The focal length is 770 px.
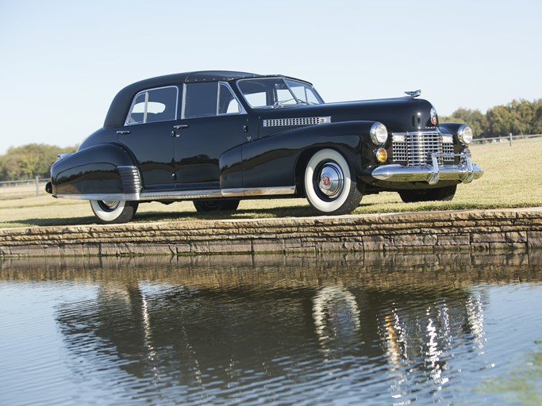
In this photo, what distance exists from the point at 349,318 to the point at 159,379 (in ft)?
5.44

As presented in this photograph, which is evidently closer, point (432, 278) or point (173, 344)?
point (173, 344)

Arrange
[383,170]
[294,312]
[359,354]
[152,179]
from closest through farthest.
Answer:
1. [359,354]
2. [294,312]
3. [383,170]
4. [152,179]

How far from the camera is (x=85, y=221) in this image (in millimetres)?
12641

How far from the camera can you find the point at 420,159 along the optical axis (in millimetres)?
9359

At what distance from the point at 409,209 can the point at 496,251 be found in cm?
188

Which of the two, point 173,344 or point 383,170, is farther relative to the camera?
point 383,170

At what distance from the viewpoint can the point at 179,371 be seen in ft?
13.9

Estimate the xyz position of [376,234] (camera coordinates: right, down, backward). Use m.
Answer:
(1.20, 0.36, -8.70)

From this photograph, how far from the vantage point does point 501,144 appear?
120ft

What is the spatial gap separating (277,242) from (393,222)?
60.3 inches

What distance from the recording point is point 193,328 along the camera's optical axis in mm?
5391

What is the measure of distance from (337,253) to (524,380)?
5.32 m

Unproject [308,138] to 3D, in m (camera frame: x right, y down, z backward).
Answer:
(0.46, -0.79, -9.34)

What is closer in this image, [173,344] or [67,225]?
[173,344]

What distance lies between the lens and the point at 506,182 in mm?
15109

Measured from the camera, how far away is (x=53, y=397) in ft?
12.7

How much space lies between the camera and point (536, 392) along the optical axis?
3.45 m

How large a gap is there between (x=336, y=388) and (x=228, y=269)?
4.72m

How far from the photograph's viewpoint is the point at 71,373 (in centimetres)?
434

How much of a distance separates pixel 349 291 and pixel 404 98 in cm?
407

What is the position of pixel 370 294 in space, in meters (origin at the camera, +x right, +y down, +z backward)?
(0.80, 0.73, -6.12)

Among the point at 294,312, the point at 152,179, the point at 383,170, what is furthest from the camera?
the point at 152,179
